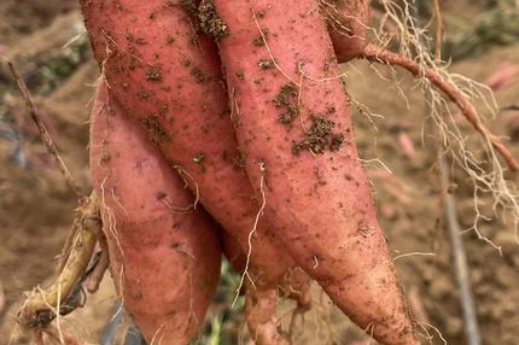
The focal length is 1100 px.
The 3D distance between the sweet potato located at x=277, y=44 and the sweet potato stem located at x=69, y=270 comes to 12.0 centimeters.
